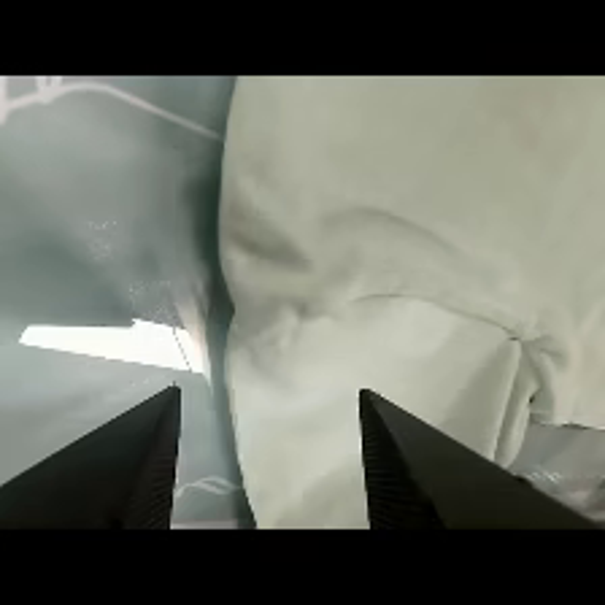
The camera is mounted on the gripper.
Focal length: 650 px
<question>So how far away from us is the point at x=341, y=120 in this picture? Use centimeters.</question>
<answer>I'd estimate 17.2 cm.</answer>
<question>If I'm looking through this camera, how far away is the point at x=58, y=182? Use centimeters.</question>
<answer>Somewhere near 14.1 cm.</answer>
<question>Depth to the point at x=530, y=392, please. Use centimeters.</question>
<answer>Around 34.6 cm.</answer>
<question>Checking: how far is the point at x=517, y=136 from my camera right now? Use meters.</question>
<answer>Roughly 0.218 m from the viewpoint.</answer>
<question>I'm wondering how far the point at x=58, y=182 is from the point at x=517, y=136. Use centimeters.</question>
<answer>Estimated: 15.2 cm.</answer>
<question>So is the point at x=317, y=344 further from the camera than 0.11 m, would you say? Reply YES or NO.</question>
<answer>YES.</answer>
